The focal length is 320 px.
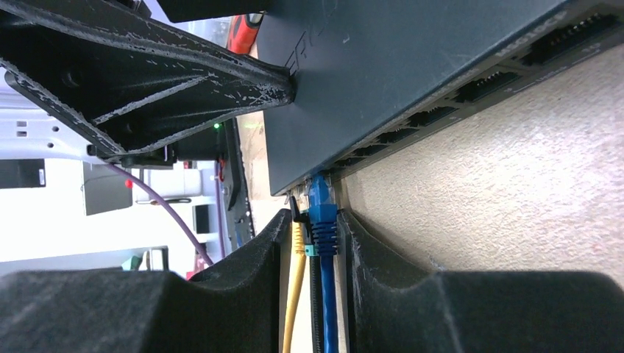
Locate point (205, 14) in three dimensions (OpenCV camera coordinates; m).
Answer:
(-0.063, -0.094, 0.178)

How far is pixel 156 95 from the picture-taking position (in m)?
0.124

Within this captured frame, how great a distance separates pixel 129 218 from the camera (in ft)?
7.976

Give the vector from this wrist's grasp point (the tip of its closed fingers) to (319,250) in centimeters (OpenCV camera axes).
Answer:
(0.3, 0.3, -1.4)

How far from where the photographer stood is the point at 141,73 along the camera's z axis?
0.120 metres

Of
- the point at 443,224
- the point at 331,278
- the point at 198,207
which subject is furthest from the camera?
the point at 198,207

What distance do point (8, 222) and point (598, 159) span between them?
3.034 metres

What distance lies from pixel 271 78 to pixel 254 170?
0.681 ft

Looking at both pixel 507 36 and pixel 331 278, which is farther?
pixel 331 278

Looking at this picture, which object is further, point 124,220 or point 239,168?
point 124,220

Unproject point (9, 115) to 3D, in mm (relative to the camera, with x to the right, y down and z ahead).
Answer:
(-312, -67, 320)

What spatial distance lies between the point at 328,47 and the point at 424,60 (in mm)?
49

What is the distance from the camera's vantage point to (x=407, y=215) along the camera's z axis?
11.1 centimetres

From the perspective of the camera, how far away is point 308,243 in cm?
14.4

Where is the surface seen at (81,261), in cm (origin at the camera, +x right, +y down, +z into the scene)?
(-176.0, 59.9, 234.7)

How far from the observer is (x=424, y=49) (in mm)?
66

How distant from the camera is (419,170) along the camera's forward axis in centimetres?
10.5

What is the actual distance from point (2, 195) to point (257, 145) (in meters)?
2.766

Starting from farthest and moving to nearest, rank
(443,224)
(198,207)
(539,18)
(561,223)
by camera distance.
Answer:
(198,207) > (443,224) > (561,223) > (539,18)

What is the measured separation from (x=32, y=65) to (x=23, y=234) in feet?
9.499

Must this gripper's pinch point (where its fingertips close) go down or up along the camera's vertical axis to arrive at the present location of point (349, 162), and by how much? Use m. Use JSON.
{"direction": "up", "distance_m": 0.033}

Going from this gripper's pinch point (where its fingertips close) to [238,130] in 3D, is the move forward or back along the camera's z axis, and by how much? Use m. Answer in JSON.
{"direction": "forward", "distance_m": 0.251}

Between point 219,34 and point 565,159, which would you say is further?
point 219,34

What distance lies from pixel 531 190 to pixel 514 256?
0.016 meters

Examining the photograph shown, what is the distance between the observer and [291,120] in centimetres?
14.1

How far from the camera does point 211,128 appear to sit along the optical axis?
1.357 ft

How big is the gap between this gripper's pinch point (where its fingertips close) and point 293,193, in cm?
2.8
